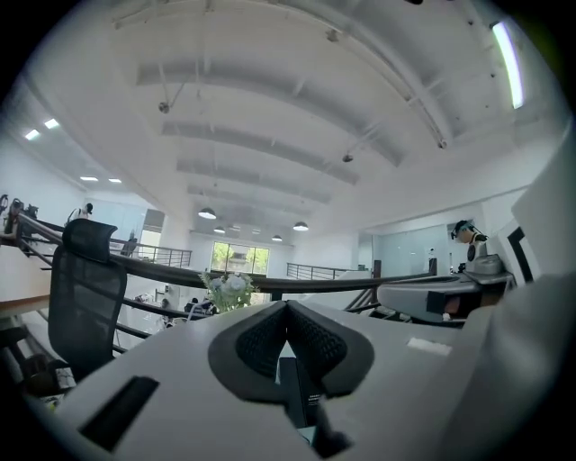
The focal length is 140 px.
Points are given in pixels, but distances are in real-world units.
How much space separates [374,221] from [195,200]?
21.851ft

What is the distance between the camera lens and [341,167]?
340.1cm

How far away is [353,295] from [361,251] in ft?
6.991

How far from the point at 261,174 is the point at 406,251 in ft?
16.932

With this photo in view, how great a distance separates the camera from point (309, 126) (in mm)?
2372

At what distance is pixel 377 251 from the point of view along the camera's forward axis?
4170 mm

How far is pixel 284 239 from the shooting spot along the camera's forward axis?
7025 millimetres

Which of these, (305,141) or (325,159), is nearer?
(305,141)

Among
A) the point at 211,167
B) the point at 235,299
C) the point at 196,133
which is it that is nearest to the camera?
the point at 235,299

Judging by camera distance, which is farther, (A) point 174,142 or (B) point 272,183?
(B) point 272,183

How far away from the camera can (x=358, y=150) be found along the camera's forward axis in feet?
8.652

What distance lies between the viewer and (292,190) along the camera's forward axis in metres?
4.585

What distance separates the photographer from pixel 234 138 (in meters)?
2.812

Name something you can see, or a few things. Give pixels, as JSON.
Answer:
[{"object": "black phone", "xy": [300, 396]}]

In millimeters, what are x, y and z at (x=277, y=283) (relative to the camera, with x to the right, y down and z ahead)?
(-57, 281, 695)

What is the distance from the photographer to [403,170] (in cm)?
248.7

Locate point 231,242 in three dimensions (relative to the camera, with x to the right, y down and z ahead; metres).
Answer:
(-2.806, 0.599, 6.444)

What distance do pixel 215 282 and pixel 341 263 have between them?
15.014 feet
